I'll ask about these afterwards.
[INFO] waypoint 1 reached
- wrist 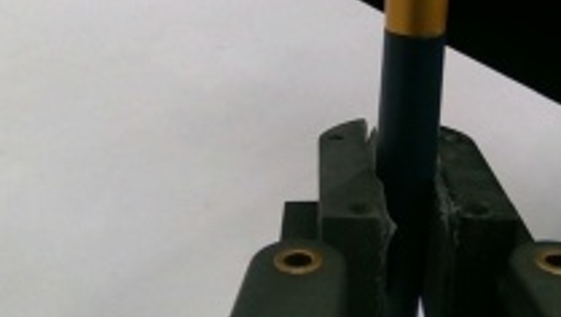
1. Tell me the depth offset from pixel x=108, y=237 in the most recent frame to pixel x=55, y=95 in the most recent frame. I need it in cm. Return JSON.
{"estimate_cm": 6.4}
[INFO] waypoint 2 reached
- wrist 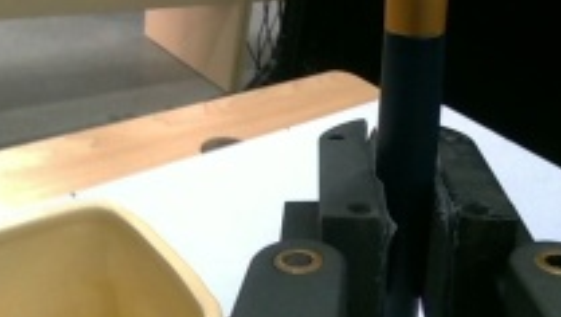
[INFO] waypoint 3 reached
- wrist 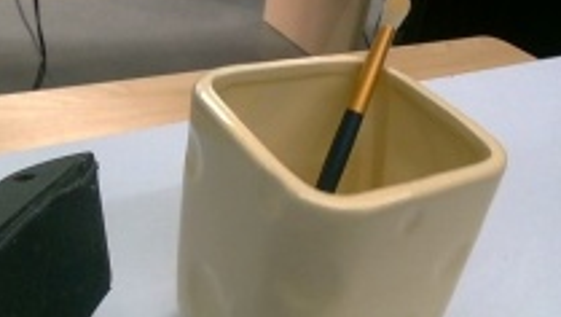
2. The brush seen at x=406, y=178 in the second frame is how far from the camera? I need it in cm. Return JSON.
{"estimate_cm": 9.0}
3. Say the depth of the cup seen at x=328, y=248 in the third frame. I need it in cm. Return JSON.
{"estimate_cm": 15.2}
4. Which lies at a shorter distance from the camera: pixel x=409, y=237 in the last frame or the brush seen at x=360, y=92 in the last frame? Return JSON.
{"estimate": "pixel x=409, y=237 in the last frame"}
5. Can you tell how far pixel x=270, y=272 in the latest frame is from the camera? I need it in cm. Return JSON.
{"estimate_cm": 16.5}
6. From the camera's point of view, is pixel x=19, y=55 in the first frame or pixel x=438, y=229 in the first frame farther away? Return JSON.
{"estimate": "pixel x=19, y=55 in the first frame"}
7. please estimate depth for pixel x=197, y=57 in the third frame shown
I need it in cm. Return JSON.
{"estimate_cm": 211.4}
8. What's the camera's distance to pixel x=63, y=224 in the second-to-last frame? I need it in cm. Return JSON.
{"estimate_cm": 21.7}
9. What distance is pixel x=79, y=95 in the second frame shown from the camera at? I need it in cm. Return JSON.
{"estimate_cm": 196.7}
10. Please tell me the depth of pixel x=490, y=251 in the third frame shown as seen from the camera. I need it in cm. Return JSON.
{"estimate_cm": 31.8}
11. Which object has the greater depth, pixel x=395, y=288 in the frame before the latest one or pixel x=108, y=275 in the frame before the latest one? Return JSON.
{"estimate": "pixel x=108, y=275 in the frame before the latest one"}
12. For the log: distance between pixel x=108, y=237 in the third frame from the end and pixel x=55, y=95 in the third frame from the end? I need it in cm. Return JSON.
{"estimate_cm": 9.9}
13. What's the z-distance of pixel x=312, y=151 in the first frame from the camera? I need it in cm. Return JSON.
{"estimate_cm": 31.6}
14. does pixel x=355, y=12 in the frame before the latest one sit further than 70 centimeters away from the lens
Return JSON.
{"estimate": true}
